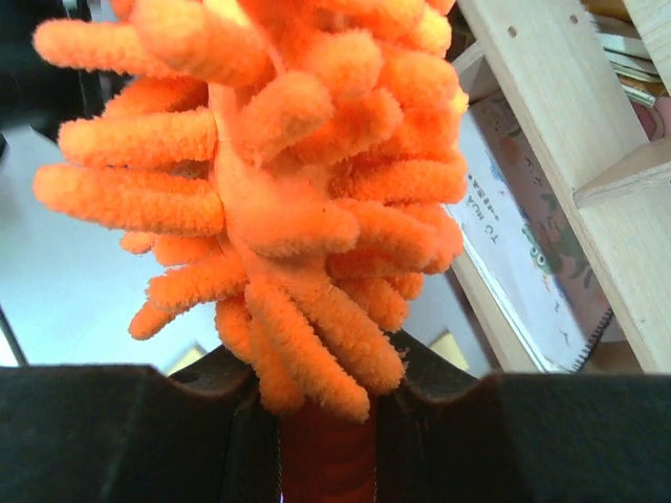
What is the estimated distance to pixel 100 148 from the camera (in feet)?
0.219

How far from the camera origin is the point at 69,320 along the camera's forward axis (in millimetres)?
345

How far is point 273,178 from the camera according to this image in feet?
0.236

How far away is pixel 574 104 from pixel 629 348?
0.897 feet

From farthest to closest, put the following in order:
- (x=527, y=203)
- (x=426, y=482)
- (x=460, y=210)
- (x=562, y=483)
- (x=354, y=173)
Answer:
(x=527, y=203)
(x=460, y=210)
(x=354, y=173)
(x=426, y=482)
(x=562, y=483)

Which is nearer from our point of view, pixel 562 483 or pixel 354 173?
pixel 562 483

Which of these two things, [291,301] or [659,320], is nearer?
[291,301]

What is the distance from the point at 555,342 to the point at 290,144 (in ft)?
1.391

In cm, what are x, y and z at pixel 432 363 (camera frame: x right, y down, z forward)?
(2.0, 2.2, 8.4)

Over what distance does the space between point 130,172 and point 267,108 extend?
0.026 m

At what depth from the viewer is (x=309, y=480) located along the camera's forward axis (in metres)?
0.088

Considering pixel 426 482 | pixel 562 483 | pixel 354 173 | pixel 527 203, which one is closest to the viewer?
pixel 562 483

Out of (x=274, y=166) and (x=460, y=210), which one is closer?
(x=274, y=166)

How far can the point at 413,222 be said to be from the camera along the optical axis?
0.074m

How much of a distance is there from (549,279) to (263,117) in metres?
0.436

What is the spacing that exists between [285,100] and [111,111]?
35 mm

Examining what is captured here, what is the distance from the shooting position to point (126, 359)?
358mm

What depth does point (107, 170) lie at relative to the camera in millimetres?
68

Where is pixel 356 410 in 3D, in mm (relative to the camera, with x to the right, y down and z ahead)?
(4, 27, 74)

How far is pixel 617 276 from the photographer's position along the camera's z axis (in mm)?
291

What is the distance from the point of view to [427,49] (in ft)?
0.256

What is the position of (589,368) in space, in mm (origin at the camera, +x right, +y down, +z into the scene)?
(262, 115, 422)
